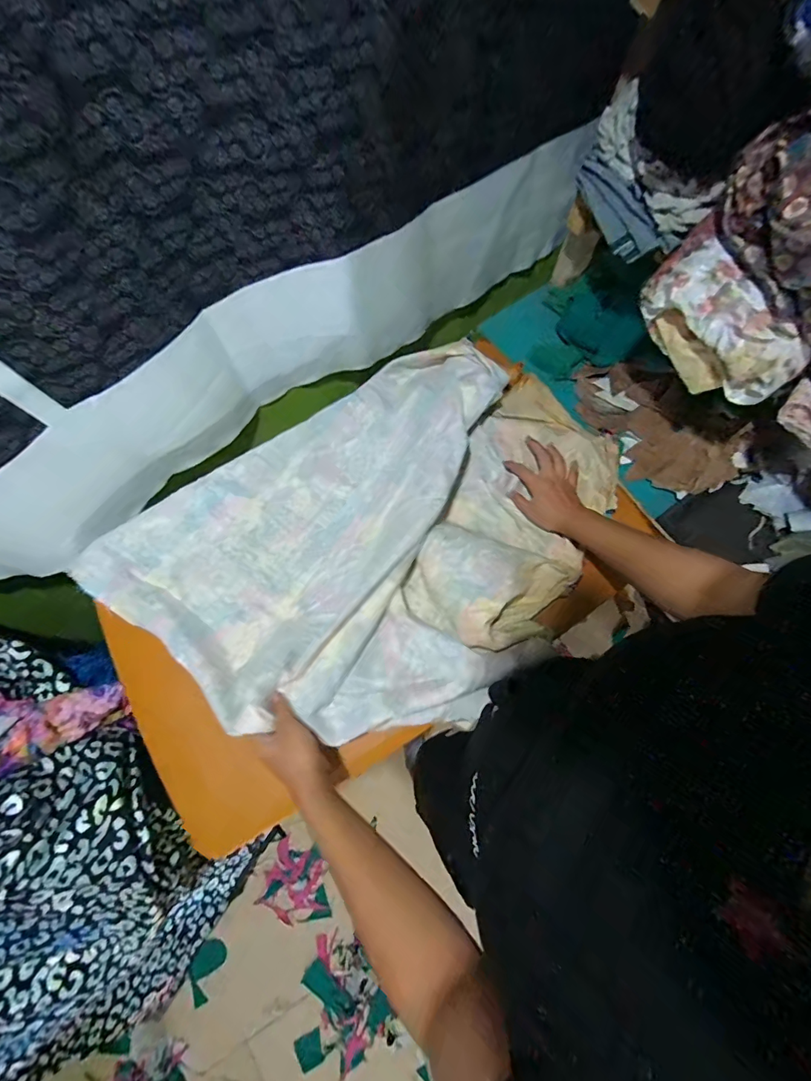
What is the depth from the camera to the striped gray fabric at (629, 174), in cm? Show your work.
Edge pixels: (603, 110), (697, 223)
Real span across the view ~ 20.2 cm
Span in pixels = sqrt((697 - 603)**2 + (223 - 110)**2) = 147 px
Focal length ~ 430 px
Depth = focal length * real span / span in pixels = 430 * 20.2 / 147 = 59.1 cm
